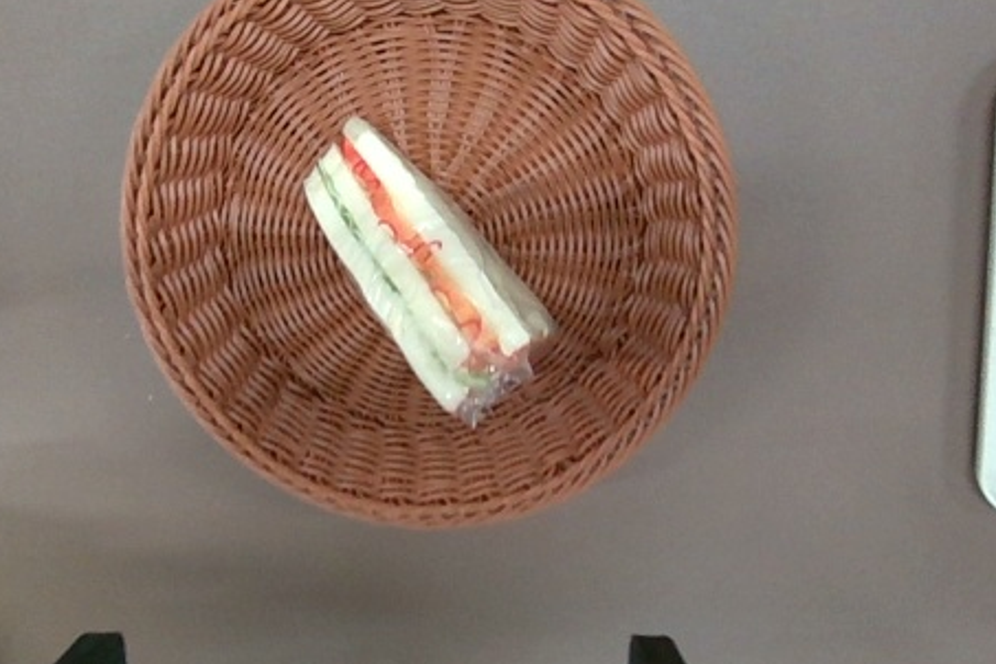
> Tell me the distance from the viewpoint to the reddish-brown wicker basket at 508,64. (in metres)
I'd estimate 0.412 m.
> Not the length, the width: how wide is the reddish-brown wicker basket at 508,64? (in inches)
I'd estimate 11.3 in.
